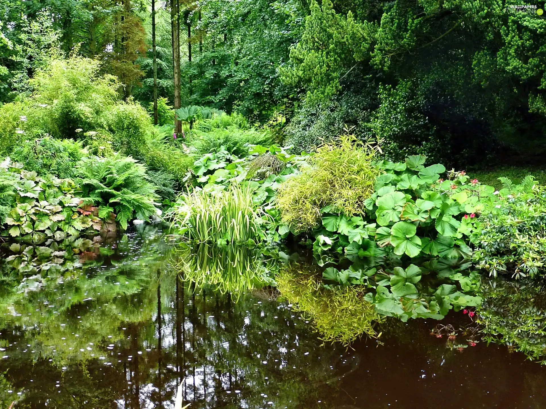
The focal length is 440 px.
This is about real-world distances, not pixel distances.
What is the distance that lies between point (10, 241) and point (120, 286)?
347cm

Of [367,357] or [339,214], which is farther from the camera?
[339,214]

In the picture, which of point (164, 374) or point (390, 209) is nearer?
point (164, 374)

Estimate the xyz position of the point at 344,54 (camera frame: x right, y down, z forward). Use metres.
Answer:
(1.16, -2.44, 7.12)

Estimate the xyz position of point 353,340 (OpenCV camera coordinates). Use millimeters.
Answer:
(535, 907, 2920)

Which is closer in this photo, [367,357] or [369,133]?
[367,357]

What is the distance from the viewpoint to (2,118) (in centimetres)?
783

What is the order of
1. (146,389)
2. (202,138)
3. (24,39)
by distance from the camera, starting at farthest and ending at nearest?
(24,39) → (202,138) → (146,389)

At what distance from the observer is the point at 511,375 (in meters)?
2.38

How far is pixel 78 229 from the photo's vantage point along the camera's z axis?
7.10m

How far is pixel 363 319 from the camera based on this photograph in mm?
3262

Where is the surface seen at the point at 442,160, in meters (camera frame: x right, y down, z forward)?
(2.98, -0.77, 7.71)

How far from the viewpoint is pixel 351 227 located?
17.3 feet

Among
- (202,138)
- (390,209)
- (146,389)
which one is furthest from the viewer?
(202,138)

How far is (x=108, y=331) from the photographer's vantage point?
3102 millimetres

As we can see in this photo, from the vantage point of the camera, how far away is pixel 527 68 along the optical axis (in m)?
5.24

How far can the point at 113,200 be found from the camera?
775 cm

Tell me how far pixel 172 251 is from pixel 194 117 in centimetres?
1122

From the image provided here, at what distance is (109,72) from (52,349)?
1541cm

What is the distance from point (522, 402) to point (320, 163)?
388cm

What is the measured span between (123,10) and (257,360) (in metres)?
17.4

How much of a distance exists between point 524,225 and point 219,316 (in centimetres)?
310

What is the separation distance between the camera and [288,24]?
12.5 m
